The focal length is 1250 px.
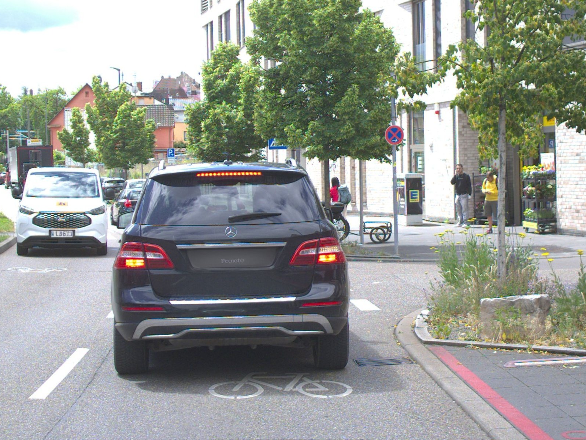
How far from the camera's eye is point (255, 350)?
9.66m

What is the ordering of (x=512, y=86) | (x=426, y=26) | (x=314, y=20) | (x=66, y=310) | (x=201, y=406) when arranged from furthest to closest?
1. (x=426, y=26)
2. (x=314, y=20)
3. (x=66, y=310)
4. (x=512, y=86)
5. (x=201, y=406)

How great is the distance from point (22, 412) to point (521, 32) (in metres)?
6.71

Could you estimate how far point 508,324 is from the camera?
11.4 m

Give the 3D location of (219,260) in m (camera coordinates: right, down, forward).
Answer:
(-0.55, 0.30, 9.34)

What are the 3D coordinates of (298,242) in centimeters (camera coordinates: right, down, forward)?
(4, 17, 931)

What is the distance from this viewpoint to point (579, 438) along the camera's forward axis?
292 inches

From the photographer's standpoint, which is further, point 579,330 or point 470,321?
point 470,321

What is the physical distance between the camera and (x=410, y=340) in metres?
12.2

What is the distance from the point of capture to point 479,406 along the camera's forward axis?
855 centimetres

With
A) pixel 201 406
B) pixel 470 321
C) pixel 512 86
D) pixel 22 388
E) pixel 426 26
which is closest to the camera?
pixel 201 406

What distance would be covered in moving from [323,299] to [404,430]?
1.60 m

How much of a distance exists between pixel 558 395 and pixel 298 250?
2153 mm

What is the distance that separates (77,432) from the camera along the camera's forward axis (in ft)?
25.9

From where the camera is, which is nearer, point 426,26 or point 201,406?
point 201,406

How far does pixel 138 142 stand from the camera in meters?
67.2

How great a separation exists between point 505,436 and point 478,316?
5.79m

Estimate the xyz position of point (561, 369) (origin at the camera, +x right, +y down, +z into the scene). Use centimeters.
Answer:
(211, 117, 993)

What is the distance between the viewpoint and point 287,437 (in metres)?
7.76

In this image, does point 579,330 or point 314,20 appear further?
point 314,20

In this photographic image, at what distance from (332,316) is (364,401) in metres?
0.69

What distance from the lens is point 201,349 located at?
956cm

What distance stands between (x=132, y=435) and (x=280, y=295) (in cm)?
187
